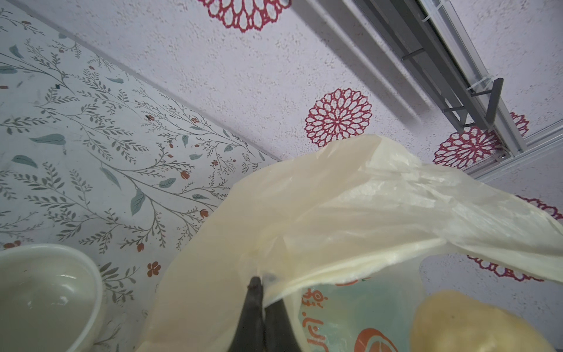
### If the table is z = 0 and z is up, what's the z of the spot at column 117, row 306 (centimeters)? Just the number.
0.0

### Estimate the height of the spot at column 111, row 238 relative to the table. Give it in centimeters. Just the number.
0.0

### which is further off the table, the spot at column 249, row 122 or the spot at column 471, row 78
spot at column 471, row 78

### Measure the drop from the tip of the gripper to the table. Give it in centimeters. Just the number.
21.0

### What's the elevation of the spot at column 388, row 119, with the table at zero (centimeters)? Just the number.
24.0

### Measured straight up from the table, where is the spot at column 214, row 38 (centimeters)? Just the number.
13.8

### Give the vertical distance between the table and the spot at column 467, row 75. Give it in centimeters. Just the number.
38.6

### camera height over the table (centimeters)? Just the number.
29.5

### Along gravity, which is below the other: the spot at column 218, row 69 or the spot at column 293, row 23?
spot at column 218, row 69

